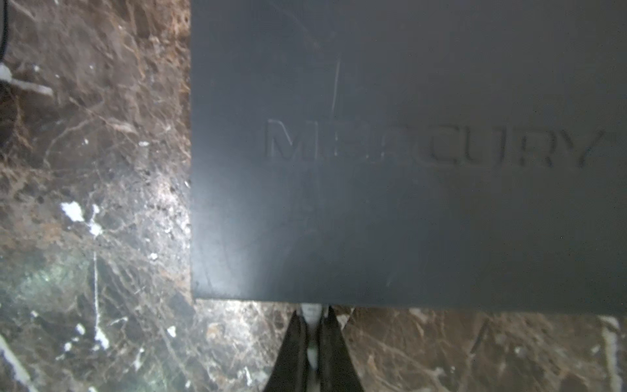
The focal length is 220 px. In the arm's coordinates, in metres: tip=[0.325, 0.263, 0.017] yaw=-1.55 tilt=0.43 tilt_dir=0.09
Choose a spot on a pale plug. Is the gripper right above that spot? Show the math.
Pale plug: pixel (310, 311)
Spot straight below the gripper: (310, 319)
Error right in the picture ~ 0.000 m
Error up in the picture ~ 0.012 m
Picture right, in the arm's axes = (cos(yaw), sin(yaw)) = (cos(-1.55), sin(-1.55)) = (0.021, -1.000)
Picture up, in the arm's axes = (-sin(yaw), cos(yaw)) = (1.000, 0.021)
Move = error right * picture right + error up * picture up = 0.000 * (0.021, -1.000) + 0.012 * (1.000, 0.021) = (0.012, 0.000) m
New position = tip + move = (0.325, 0.263) + (0.012, 0.000) = (0.337, 0.263) m
Distance to move = sqrt(0.012**2 + 0.000**2) = 0.012 m
Lined up (within 0.02 m)? 0.012 < 0.02, so yes
